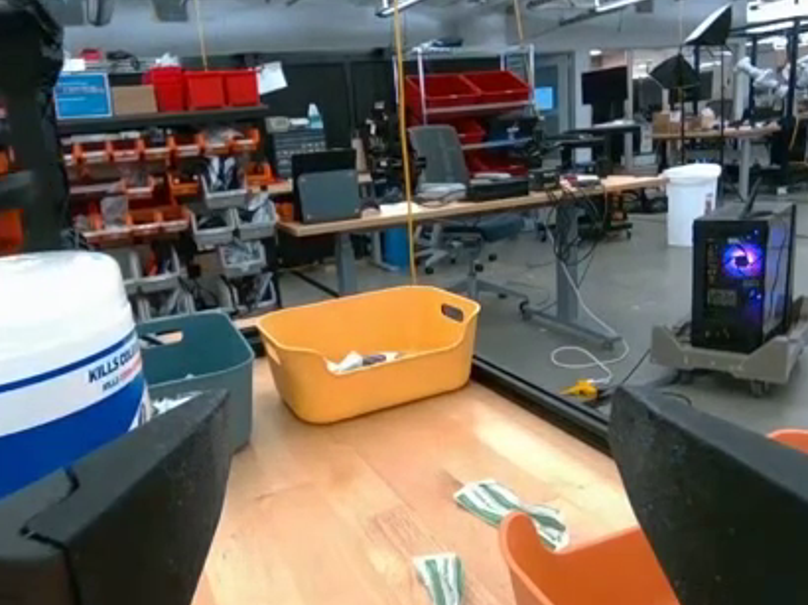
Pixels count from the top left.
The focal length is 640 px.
the depth move for the green-and-white adhesive bandage packet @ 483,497 to reach the yellow bin @ 414,320, relative to the camera, is farther
the depth move for the teal bin @ 200,359 to reach the green-and-white adhesive bandage packet, relative to the camera, is closer
The direction the teal bin @ 200,359 must move sideways to be horizontally centred in the image is right.
Vertical direction in the photo, the yellow bin @ 414,320 to the green-and-white adhesive bandage packet: down.
If the yellow bin @ 414,320 were picked up and set down at the teal bin @ 200,359, it would have traveled across the image to the left.
